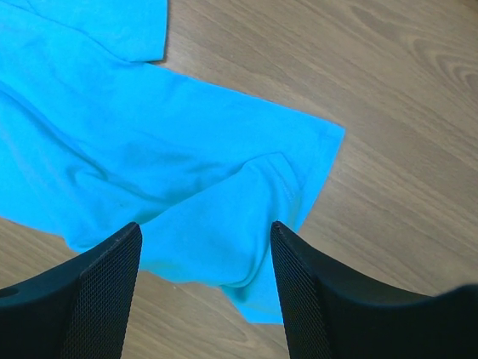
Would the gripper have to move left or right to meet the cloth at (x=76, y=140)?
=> left
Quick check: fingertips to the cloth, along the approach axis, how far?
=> around 129 mm
